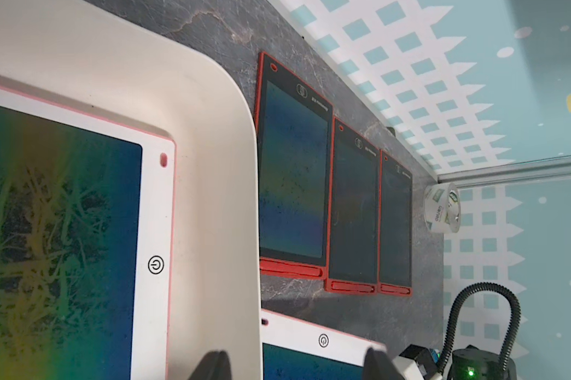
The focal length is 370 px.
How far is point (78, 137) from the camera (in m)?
0.24
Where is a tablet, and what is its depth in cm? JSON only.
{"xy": [293, 110], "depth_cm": 46.1}
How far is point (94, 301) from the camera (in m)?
0.24
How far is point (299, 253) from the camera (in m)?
0.43
